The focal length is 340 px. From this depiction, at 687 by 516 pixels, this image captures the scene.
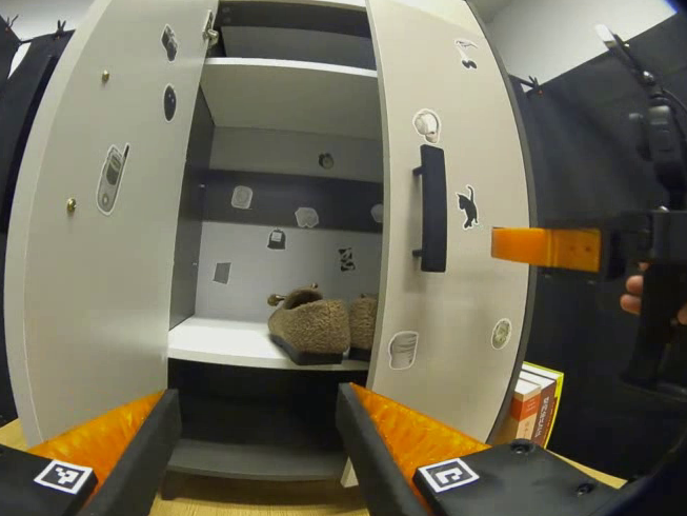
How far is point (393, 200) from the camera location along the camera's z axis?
0.35 m

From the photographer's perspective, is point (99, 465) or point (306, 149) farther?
point (306, 149)

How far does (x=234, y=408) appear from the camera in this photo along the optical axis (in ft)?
1.76

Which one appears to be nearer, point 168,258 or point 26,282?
point 26,282

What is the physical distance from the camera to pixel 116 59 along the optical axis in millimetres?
156

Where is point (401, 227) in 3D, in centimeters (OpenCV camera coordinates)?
(6.2, -3.5, 35.1)

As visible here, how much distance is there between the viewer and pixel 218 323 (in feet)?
1.82

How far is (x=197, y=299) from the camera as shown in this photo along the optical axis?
61.6cm

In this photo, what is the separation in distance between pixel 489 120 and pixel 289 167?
0.39 meters

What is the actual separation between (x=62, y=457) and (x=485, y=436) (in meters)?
0.50

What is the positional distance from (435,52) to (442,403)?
20.61 inches

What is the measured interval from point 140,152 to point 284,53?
0.51 m

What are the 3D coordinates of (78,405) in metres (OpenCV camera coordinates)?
(-0.162, 0.116, 0.148)

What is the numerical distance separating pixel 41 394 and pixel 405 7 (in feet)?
2.16

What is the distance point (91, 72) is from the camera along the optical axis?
13.1 centimetres

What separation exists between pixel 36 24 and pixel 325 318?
59.76 inches

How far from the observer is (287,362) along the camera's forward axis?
0.39m

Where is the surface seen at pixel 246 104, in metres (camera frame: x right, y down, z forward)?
(-0.159, -0.312, 0.526)

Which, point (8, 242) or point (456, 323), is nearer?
point (8, 242)

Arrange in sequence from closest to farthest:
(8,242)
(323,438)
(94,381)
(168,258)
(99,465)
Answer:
1. (99,465)
2. (8,242)
3. (94,381)
4. (168,258)
5. (323,438)

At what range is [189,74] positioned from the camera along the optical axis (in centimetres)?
33.7

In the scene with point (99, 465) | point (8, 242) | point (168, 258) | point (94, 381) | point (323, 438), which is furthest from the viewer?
point (323, 438)

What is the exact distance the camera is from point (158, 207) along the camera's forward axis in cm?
29.9
